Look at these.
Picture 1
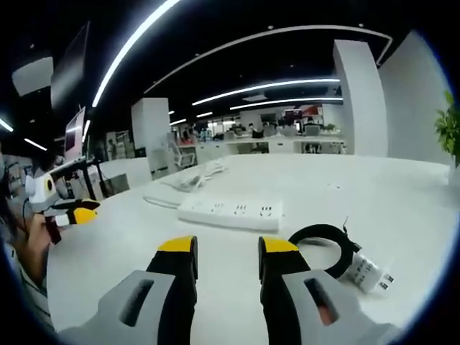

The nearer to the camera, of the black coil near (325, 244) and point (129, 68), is the black coil near (325, 244).
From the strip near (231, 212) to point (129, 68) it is 374.1 cm.
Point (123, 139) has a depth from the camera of 417.2 cm.
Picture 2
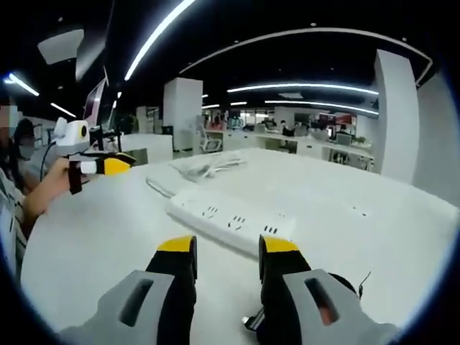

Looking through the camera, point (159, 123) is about 454.0 cm away.
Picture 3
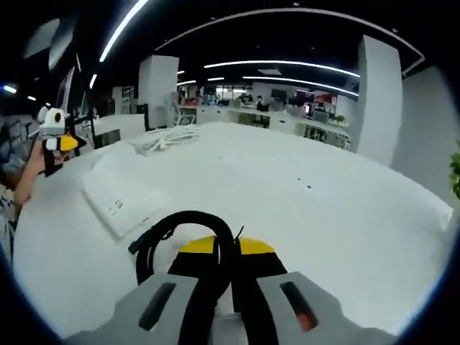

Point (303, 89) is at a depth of 386.6 cm.
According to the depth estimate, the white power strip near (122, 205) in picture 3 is 19.7 cm from the camera.
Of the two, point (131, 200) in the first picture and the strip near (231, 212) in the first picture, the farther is point (131, 200) in the first picture.
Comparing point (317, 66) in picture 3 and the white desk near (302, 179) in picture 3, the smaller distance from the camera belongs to the white desk near (302, 179) in picture 3.
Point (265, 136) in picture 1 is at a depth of 310.4 cm.
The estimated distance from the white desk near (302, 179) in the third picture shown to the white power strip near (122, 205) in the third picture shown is 34.4 cm.
